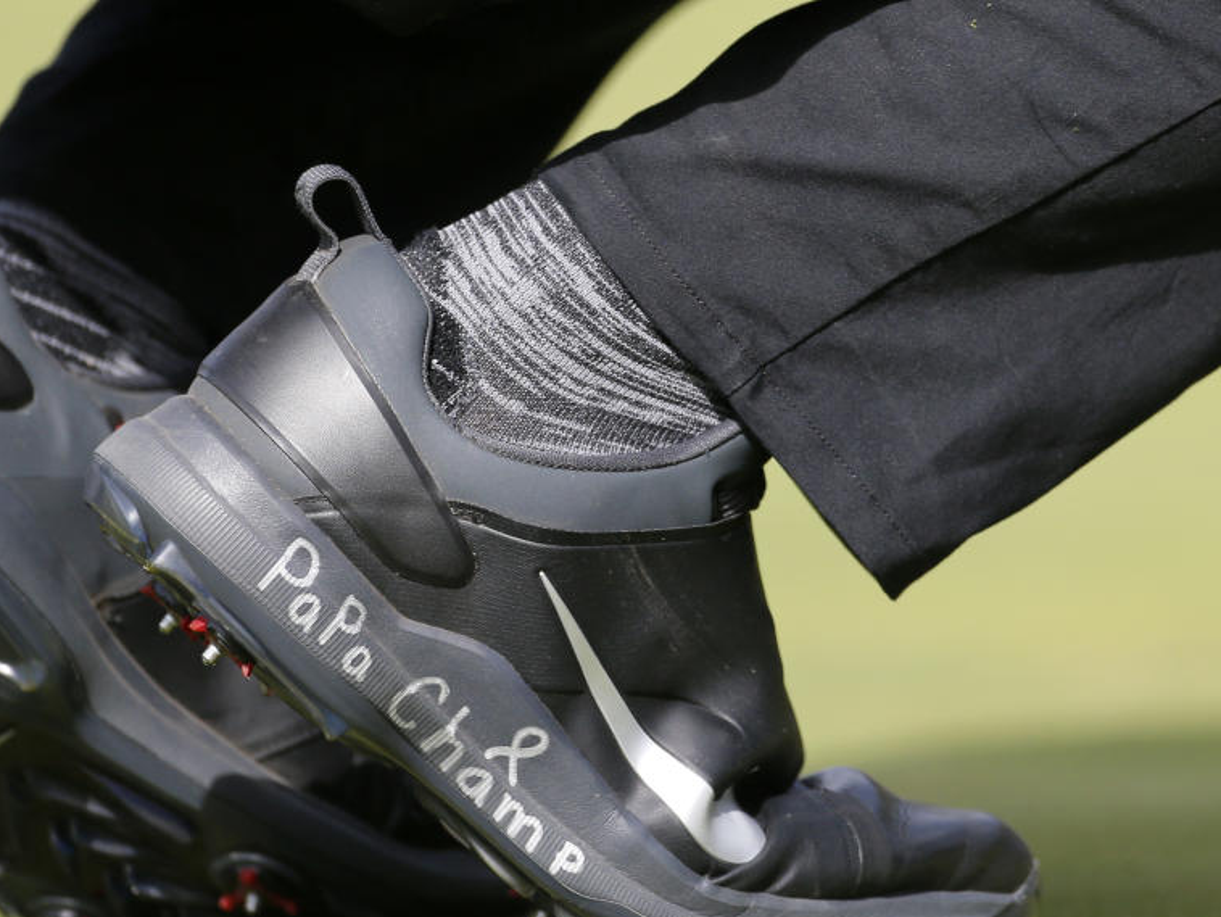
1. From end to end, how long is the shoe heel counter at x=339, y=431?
~0.091 m.
